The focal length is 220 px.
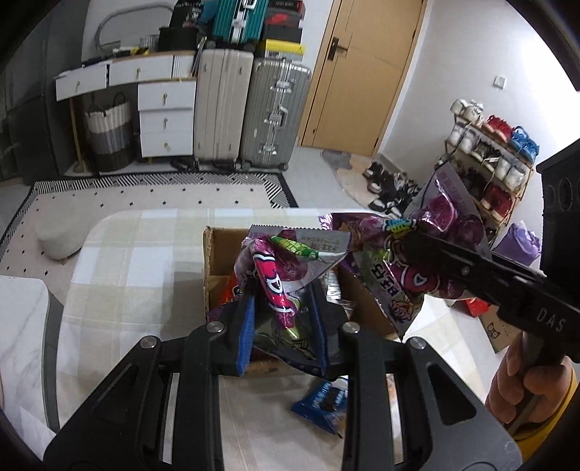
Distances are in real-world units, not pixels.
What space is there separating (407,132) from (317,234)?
300.7 cm

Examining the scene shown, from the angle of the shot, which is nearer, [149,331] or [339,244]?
[339,244]

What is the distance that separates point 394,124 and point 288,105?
193.5cm

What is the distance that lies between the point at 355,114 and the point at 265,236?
9.420 feet

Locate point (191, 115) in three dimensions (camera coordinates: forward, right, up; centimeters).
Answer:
(134.6, -65.9, 79.7)

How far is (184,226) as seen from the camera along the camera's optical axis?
0.470 metres

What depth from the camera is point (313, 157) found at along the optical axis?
237.7cm

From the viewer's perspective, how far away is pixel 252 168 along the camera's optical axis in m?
1.832

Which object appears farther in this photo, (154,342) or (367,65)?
(367,65)

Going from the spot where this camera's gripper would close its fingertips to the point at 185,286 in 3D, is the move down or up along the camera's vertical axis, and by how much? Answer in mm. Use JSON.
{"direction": "down", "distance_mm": 72}

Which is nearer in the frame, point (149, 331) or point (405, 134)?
point (149, 331)

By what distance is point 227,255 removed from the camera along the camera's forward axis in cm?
34.8

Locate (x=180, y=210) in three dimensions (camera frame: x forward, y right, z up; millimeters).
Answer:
(502, -254, 41)

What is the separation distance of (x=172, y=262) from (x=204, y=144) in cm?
140.9

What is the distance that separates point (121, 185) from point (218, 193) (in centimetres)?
78.0

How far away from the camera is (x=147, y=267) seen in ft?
1.218

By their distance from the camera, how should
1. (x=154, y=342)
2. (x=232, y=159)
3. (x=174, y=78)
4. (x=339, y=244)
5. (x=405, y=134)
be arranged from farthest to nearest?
(x=405, y=134) > (x=232, y=159) > (x=174, y=78) > (x=339, y=244) > (x=154, y=342)

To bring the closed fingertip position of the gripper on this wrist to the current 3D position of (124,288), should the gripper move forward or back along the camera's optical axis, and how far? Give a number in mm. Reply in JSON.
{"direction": "forward", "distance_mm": 193}

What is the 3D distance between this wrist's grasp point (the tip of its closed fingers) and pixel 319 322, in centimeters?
4.9

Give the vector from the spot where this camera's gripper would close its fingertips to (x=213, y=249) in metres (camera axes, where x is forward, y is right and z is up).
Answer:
(0.200, -0.110, 0.002)

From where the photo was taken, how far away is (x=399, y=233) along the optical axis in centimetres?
13.3

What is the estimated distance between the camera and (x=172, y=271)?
38.1cm

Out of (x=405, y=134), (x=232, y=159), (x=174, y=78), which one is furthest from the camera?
(x=405, y=134)

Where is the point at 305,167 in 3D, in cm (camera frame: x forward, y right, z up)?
(213.5, 20.2, 58.6)

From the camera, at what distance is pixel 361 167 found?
2544 mm

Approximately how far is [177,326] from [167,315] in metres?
0.027

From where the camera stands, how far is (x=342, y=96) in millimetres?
2241
